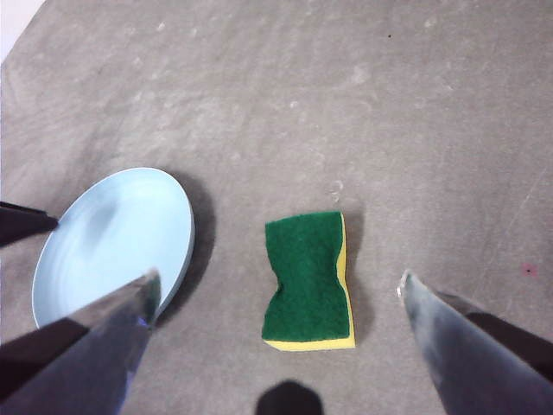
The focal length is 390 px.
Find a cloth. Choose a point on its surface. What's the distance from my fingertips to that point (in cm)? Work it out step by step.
Where the fingertips would meet: pixel (282, 281), depth ≈ 13.4 cm
Cloth: pixel (307, 277), depth ≈ 29.3 cm
Forward = object depth - fingertip depth = 29.3 - 13.4 = 15.9 cm
Right of the fingertips ≈ 1.8 cm
Down from the fingertips ≈ 2.8 cm
Distance = √(forward² + right² + down²) = √(15.9² + 1.8² + 2.8²) = 16.2 cm
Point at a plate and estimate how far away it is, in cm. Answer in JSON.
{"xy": [112, 245], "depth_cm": 42.7}
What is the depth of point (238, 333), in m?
0.334
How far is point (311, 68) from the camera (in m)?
0.442
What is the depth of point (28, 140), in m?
0.624
